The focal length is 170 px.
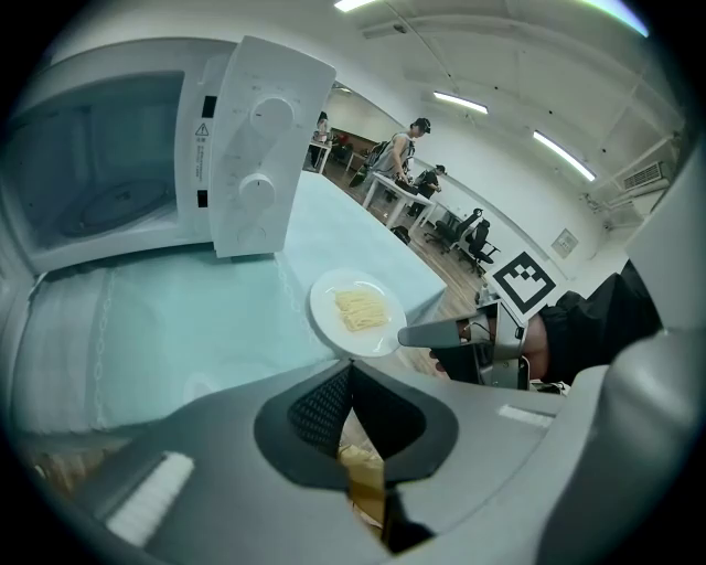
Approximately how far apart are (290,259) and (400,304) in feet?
0.679

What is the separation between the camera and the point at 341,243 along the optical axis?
36.0cm

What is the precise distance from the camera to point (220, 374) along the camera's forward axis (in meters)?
0.115

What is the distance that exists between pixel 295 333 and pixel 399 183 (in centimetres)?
208.8

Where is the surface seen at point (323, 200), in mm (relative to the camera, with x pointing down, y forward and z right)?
(-255, 506, -91)

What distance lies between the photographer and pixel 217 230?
0.162 meters

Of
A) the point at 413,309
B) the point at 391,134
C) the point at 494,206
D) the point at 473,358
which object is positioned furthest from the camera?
the point at 391,134

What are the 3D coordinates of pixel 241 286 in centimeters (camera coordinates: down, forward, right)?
(1.0, 19.0, -14.2)

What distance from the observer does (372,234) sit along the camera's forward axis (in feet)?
1.492

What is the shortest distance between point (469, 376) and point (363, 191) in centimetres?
244.4

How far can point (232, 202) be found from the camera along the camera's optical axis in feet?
0.483

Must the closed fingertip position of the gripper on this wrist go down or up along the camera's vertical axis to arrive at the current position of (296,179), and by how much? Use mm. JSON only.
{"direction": "up", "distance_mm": 167}

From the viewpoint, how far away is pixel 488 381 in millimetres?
133

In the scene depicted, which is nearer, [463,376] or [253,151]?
[253,151]

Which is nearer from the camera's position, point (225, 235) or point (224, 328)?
point (224, 328)

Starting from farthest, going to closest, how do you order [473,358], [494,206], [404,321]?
[494,206], [404,321], [473,358]

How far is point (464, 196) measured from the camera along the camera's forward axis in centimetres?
341.4

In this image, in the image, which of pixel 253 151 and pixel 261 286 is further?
pixel 261 286

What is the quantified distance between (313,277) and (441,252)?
3.325 m

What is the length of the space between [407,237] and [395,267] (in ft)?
5.700

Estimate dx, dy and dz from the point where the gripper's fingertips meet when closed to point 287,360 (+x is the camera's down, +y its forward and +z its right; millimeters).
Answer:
(31, 45, -75)

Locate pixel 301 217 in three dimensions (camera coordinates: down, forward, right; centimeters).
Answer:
(-14.6, 37.5, -12.0)

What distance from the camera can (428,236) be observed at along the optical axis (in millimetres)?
3314

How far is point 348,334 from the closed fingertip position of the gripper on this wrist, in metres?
0.096

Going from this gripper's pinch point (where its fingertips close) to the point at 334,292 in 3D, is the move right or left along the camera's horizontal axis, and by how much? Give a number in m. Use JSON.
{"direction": "left", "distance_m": 0.033}

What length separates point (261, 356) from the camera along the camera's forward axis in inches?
5.76

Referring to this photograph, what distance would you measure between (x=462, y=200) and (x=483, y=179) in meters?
0.732
